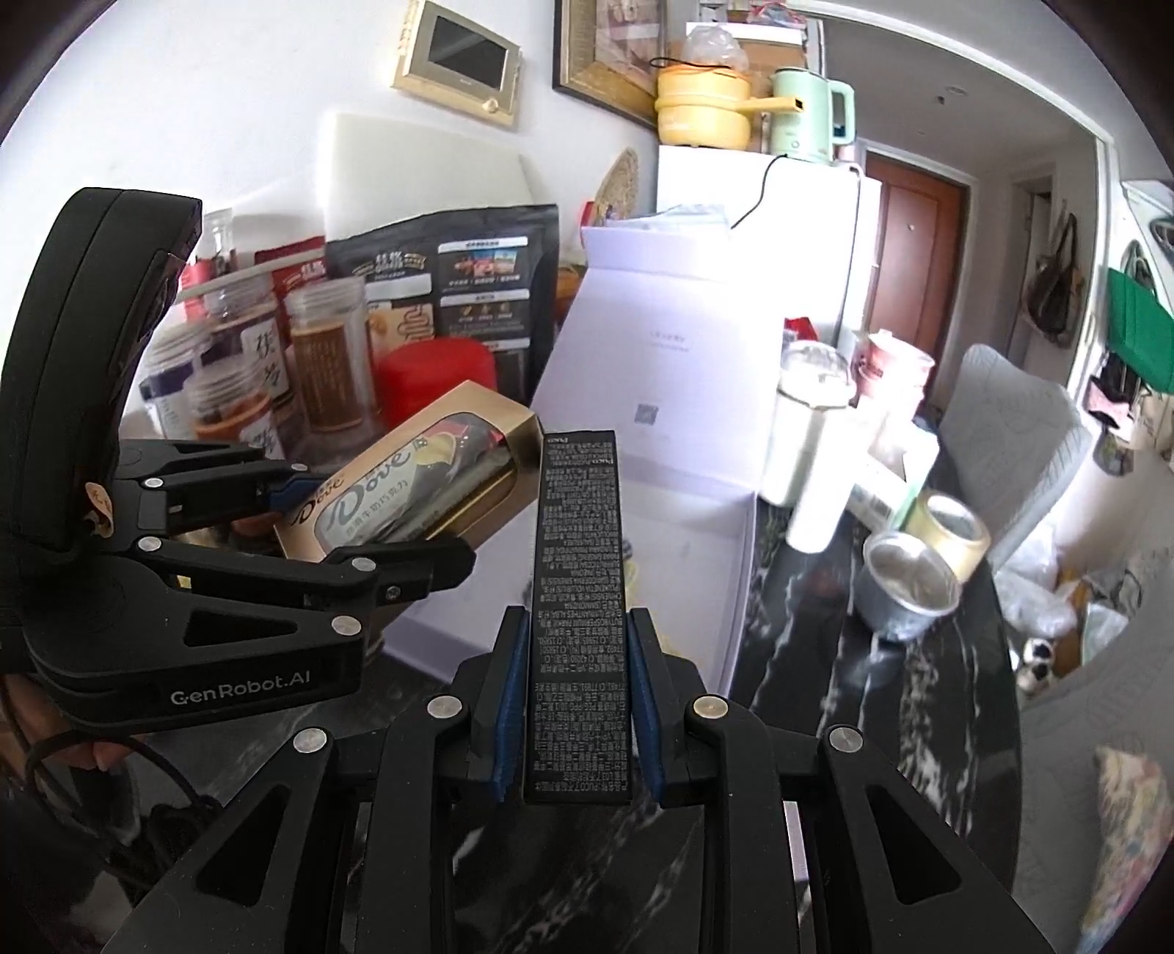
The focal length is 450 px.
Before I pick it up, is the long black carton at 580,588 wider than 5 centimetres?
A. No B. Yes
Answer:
A
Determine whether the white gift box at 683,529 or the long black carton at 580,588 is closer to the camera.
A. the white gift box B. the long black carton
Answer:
B
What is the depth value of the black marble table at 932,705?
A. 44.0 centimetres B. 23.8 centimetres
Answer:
B
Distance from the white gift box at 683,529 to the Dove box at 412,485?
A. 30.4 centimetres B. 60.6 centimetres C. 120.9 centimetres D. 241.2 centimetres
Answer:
A
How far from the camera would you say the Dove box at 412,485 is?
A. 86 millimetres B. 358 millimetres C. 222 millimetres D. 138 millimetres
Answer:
D
